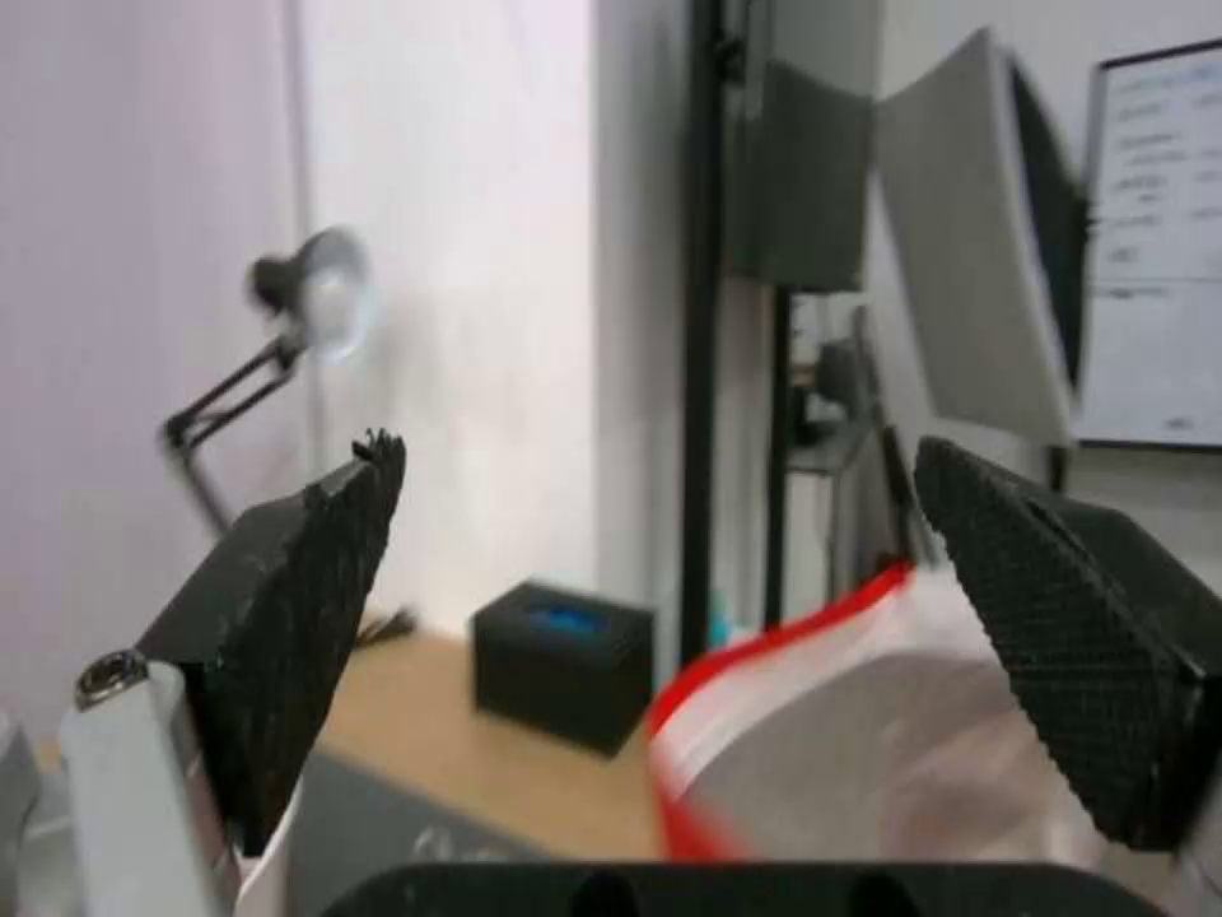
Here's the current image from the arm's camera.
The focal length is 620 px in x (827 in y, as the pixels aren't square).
What is the true length of the black tissue box, not its size in pixels?
a) 0.410 meters
b) 0.221 meters
=> b
